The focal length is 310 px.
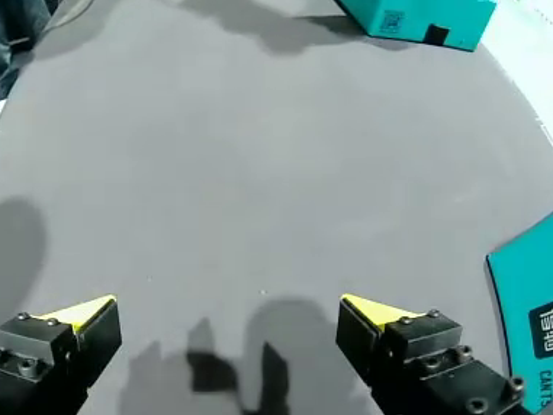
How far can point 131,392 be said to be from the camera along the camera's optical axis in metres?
0.201

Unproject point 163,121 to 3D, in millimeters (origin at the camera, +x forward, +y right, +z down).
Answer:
(330, -130, -101)

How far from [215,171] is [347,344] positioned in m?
0.232

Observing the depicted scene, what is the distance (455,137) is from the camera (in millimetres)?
378

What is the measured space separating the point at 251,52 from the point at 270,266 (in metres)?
0.306

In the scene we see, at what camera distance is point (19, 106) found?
318 mm

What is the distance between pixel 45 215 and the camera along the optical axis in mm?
257

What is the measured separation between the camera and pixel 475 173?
35.3cm

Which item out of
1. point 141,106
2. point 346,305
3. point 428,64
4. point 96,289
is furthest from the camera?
point 428,64

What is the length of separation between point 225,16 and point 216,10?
2.8 cm

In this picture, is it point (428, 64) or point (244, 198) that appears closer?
point (244, 198)

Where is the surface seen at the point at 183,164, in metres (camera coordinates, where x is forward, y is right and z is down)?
(0.306, -0.096, -0.044)

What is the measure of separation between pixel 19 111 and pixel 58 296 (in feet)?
0.973

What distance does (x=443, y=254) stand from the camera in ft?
0.965

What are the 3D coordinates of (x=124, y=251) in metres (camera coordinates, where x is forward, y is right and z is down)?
(0.257, -0.139, 0.042)

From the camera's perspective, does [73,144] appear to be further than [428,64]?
No

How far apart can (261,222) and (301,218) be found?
3.8cm

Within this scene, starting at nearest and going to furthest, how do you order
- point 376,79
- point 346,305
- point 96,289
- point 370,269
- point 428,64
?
point 346,305
point 96,289
point 370,269
point 376,79
point 428,64

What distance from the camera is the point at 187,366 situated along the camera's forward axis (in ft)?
0.724

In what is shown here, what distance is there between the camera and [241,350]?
0.233m

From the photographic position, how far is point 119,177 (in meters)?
0.290

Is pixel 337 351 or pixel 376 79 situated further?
pixel 376 79

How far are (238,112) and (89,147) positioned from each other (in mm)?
182
